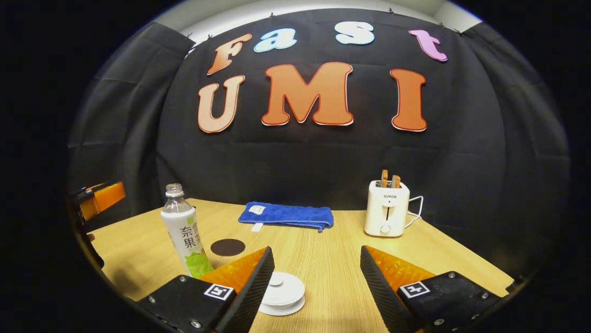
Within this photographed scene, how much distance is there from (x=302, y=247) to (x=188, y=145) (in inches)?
29.25

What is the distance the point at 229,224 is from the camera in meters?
0.531

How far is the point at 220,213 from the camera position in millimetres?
632

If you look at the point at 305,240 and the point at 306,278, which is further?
the point at 305,240

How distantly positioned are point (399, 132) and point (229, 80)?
795 mm

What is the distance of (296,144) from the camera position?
676 millimetres

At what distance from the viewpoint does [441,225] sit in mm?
482

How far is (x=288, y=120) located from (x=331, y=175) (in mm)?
304

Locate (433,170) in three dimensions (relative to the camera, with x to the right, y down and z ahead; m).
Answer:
(0.566, 0.010, 0.537)

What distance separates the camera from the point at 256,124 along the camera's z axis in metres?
0.701

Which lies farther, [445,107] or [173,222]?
[445,107]

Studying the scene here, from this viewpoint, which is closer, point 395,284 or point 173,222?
point 395,284

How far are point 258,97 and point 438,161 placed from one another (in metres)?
0.827

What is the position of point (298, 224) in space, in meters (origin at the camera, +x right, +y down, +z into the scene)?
(0.008, 0.214, 0.526)

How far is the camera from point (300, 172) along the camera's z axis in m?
0.688

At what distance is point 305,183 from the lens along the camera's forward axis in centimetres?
69.0

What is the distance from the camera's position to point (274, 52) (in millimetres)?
645
